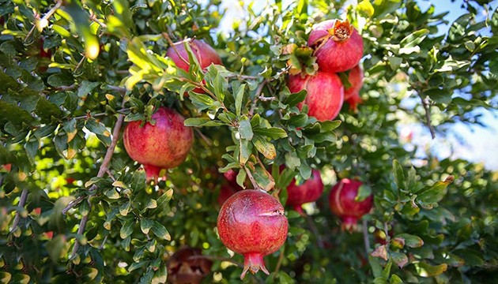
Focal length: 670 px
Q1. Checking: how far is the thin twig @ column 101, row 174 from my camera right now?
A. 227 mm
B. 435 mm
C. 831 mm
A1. C

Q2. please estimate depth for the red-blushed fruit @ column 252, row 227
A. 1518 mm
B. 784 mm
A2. B

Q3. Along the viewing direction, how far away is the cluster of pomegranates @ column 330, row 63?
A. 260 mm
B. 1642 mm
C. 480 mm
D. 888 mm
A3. D

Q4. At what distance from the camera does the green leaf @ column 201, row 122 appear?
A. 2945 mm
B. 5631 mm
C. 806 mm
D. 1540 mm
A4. C

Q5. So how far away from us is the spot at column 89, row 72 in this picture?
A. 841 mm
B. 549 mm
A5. A

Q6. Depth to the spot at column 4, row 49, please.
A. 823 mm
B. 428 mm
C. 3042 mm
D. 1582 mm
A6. A

